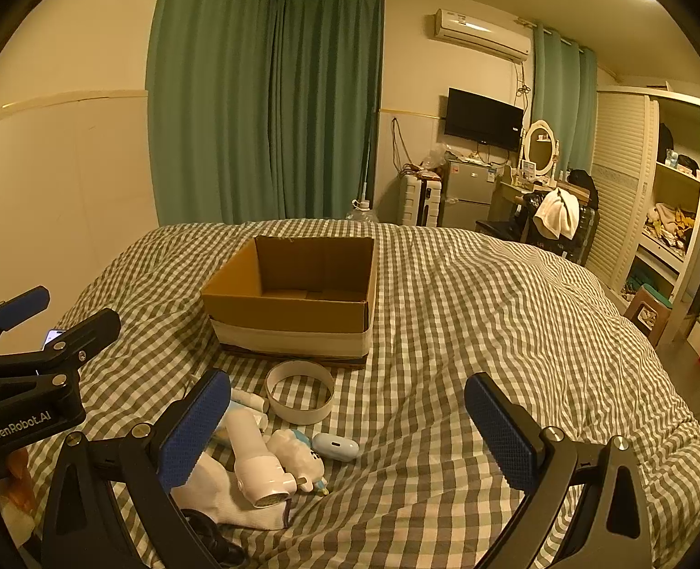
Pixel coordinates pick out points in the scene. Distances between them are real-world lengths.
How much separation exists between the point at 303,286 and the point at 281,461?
344 millimetres

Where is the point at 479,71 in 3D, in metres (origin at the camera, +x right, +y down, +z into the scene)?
(1.016, -1.662, 1.513)

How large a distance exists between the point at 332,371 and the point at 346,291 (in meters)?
0.190

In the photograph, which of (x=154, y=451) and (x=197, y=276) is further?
(x=197, y=276)

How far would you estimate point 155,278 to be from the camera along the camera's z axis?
1.591ft

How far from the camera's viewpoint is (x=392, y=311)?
0.468 meters

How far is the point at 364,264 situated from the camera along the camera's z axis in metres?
0.498

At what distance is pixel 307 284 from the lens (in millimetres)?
525

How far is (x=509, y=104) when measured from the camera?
5.212 feet

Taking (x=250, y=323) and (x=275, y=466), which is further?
(x=250, y=323)

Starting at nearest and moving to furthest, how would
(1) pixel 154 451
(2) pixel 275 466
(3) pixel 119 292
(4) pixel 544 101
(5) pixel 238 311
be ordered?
(1) pixel 154 451
(2) pixel 275 466
(5) pixel 238 311
(3) pixel 119 292
(4) pixel 544 101

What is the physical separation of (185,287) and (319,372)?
1.047ft

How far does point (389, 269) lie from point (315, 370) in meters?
0.289

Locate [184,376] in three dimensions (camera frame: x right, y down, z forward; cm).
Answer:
(-23.3, 12.8, 32.8)

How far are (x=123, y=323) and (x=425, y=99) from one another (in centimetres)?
217.0

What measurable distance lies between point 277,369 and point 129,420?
0.211 metres

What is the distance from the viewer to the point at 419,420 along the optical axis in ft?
0.865

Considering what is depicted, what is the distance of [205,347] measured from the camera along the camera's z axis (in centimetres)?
37.9

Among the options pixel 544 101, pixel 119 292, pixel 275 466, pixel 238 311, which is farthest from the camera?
pixel 544 101

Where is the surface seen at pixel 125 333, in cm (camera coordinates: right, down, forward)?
(-35.9, 7.6, 33.4)

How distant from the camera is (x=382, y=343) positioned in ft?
1.352

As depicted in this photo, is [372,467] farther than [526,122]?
No

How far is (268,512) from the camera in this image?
17.9 centimetres
